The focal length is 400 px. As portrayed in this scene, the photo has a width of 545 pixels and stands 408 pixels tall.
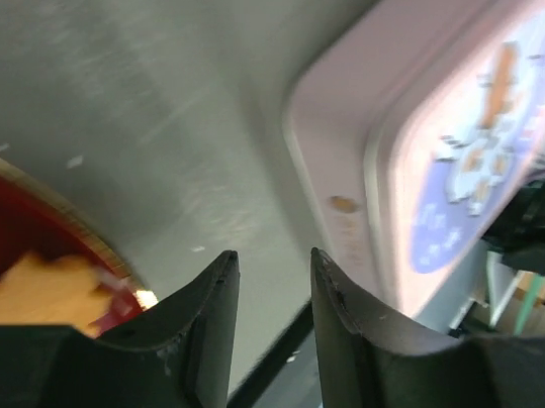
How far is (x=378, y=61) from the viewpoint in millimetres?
176

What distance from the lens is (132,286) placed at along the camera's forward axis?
0.138 m

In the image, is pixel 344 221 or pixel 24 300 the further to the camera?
pixel 344 221

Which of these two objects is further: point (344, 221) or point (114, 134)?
point (344, 221)

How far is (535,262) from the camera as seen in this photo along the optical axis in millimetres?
318

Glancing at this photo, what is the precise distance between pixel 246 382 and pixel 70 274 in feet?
0.657

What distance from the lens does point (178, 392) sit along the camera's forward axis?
59 millimetres

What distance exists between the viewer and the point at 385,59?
0.577 feet

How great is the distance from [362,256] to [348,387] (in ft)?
0.518

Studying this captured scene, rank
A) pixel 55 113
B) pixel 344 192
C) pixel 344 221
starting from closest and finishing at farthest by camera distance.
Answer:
pixel 55 113
pixel 344 192
pixel 344 221

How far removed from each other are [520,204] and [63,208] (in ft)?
1.176

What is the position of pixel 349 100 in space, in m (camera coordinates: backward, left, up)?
(-0.166, -0.032, 0.044)

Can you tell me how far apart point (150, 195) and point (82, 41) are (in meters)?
0.058

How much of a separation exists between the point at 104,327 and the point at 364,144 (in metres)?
0.117

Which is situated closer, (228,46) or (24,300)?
(24,300)

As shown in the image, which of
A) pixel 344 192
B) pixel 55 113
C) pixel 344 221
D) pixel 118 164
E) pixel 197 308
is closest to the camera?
pixel 197 308

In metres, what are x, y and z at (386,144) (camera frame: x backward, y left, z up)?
(-0.150, -0.043, 0.022)

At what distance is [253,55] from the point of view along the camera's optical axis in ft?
0.520

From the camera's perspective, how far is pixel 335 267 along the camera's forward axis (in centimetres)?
12.5

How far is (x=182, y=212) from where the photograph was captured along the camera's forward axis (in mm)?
165

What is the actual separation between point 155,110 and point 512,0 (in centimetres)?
15.9

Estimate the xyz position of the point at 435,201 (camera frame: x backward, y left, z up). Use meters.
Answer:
(-0.193, -0.080, 0.001)

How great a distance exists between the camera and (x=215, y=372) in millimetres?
91
